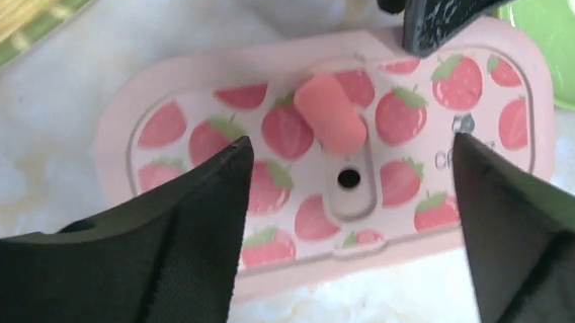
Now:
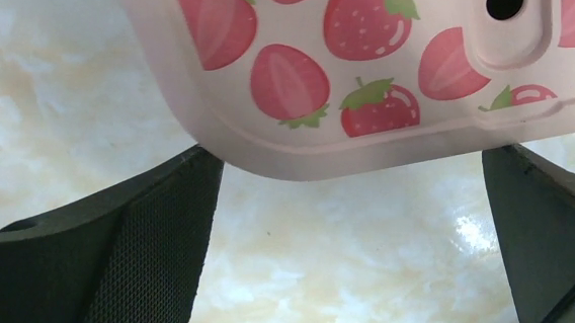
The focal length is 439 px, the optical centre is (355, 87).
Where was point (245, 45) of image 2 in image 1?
out of view
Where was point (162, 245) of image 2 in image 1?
on the gripper
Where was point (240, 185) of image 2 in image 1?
out of view
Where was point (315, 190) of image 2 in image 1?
out of view
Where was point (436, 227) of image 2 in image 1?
out of view
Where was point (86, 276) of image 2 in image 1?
on the gripper
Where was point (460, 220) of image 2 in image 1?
out of view
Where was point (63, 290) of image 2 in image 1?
on the gripper
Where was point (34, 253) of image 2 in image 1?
on the gripper
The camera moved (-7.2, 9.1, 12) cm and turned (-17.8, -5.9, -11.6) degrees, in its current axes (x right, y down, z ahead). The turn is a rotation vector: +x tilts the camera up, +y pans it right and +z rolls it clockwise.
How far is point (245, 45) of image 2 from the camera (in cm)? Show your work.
Same point in image 1: out of view, so can't triangulate
Depth: about 10.1 cm
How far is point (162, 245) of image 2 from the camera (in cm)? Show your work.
Same point in image 1: it moves with the camera, so can't triangulate
Depth: about 10.0 cm
